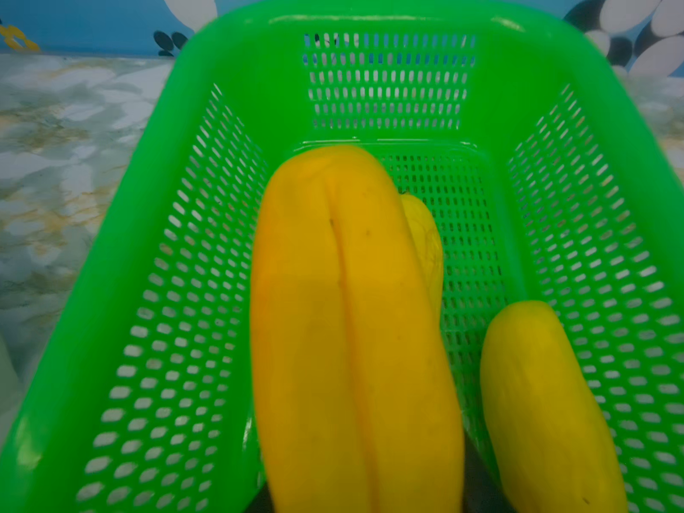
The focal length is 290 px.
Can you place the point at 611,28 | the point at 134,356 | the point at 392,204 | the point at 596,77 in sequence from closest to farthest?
1. the point at 392,204
2. the point at 134,356
3. the point at 596,77
4. the point at 611,28

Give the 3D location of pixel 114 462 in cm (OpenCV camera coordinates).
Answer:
(-8.4, 7.2, 12.0)

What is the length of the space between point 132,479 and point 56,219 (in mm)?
234

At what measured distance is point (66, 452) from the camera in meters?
0.11

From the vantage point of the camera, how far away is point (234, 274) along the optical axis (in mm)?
194

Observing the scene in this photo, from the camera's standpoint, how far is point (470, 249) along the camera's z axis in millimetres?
216

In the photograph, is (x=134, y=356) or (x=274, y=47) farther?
(x=274, y=47)

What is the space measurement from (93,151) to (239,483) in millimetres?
299

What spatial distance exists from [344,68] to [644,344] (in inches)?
9.79

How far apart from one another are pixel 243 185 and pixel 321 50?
0.363 ft

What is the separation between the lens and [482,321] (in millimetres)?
195

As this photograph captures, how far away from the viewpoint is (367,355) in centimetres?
6.3

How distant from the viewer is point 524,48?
0.611ft

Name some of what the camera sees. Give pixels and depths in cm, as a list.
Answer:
- yellow fruit [342, 332]: 6.5 cm

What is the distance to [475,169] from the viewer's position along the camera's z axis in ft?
0.81

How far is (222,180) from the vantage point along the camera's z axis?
19.2 centimetres

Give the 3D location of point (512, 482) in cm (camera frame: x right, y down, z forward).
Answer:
(8.5, 10.5, 13.5)

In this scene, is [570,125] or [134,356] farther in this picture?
[570,125]
